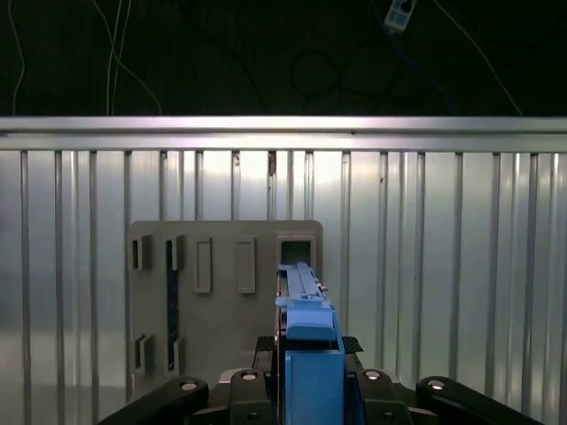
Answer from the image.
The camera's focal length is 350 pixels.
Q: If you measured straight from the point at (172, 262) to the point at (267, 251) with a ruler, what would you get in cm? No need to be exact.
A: 10 centimetres
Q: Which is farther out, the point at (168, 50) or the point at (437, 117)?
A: the point at (168, 50)
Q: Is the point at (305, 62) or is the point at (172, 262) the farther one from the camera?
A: the point at (305, 62)
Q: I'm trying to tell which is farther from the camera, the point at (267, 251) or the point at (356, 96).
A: the point at (356, 96)
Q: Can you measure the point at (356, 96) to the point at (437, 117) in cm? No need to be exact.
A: 87 centimetres
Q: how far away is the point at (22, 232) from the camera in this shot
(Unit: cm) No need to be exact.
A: 40 centimetres
